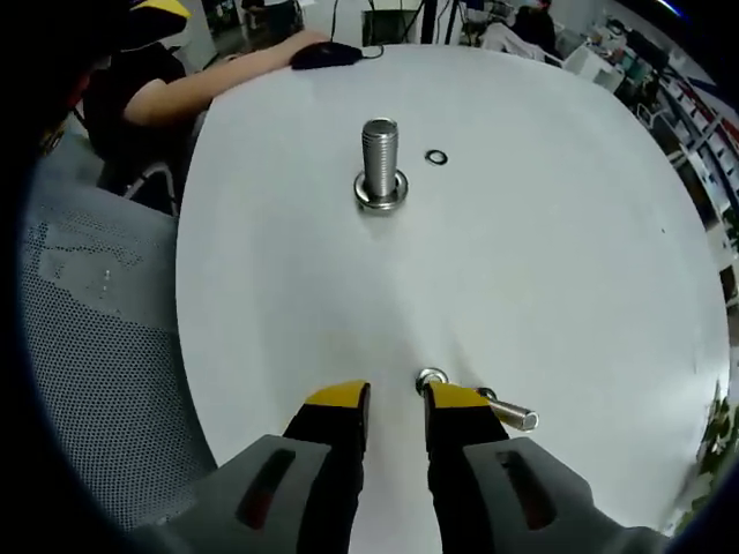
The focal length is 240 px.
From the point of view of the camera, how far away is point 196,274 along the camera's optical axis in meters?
0.154

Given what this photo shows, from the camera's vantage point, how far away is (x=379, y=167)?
12.9 cm

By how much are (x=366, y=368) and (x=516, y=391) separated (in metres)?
0.099

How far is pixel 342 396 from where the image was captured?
0.088 metres

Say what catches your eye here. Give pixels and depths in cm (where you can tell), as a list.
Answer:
- grey mesh chair [92, 346]
- silver washer [431, 379]
- stud [380, 161]: 12.3 cm
- small metal pin [513, 412]: 8.1 cm
- ring [435, 158]

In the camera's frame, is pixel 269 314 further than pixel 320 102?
No

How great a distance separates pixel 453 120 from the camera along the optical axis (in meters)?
0.209

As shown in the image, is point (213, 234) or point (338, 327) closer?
point (338, 327)

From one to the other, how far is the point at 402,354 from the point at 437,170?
0.144m

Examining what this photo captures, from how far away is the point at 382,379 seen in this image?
0.439ft

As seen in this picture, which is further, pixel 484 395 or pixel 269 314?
pixel 269 314

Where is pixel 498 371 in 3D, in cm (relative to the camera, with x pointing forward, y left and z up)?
(13.5, -7.1, -6.0)

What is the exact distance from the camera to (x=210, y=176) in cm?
18.8

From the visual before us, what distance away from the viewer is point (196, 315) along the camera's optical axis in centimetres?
14.3

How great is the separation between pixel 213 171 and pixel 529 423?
1.027 ft

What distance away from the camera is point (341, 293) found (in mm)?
150

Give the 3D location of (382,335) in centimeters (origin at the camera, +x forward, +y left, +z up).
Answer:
(14.2, 0.2, -3.5)

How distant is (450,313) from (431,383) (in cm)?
5.4
